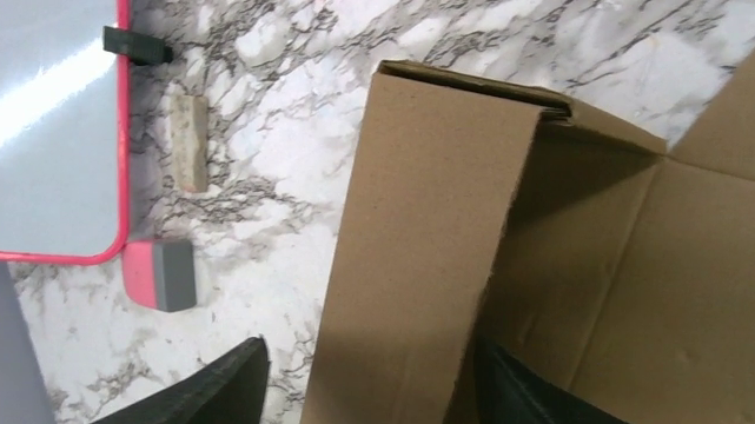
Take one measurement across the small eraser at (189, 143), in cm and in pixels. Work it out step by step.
Actual size ≈ 5.3 cm
Opposite edges: (189, 95), (189, 191)
Apparent size = 191 - 95 = 96 px
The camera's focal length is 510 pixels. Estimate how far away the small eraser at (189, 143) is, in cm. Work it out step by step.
Distance = focal length · actual size / apparent size = 510 · 5.3 / 96 = 28.2 cm
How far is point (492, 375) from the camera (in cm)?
12.5
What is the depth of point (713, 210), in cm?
16.6
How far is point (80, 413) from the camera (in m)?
0.443
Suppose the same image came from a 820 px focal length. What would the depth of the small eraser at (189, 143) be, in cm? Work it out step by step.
Distance = focal length · actual size / apparent size = 820 · 5.3 / 96 = 45.3 cm
